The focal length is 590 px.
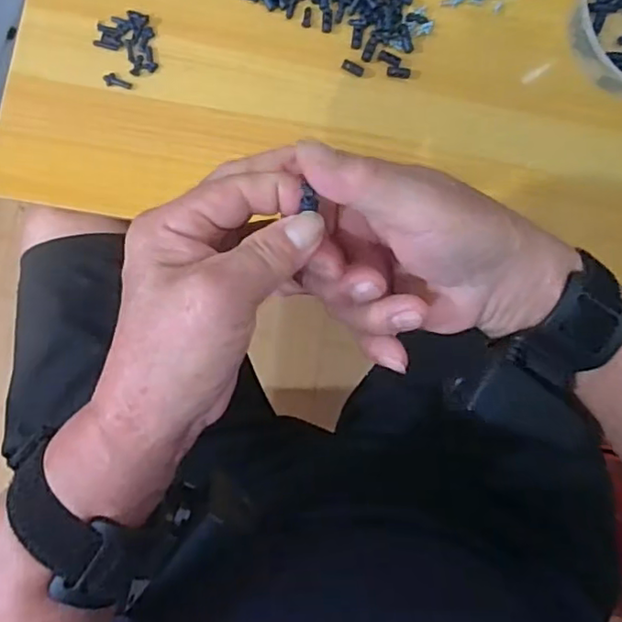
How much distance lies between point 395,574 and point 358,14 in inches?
15.43

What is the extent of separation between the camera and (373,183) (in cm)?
23.1

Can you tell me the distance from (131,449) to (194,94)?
28.9 cm

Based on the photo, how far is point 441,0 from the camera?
1.469 ft

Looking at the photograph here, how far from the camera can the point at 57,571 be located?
247mm

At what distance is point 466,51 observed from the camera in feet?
1.484

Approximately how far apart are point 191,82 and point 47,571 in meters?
0.330

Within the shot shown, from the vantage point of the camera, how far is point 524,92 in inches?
18.24

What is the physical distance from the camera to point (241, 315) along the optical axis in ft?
0.762

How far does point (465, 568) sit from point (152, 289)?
0.281m

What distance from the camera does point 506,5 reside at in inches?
17.95

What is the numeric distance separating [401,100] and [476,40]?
0.082m

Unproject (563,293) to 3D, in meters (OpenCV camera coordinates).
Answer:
(0.113, -0.010, 0.267)

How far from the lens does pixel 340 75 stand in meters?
0.440

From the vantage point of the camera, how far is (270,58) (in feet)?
1.428

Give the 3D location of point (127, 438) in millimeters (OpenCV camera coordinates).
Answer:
(-72, 47, 240)

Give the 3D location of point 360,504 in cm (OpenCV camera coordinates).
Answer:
(3.1, 12.1, 40.6)

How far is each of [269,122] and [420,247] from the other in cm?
23.9
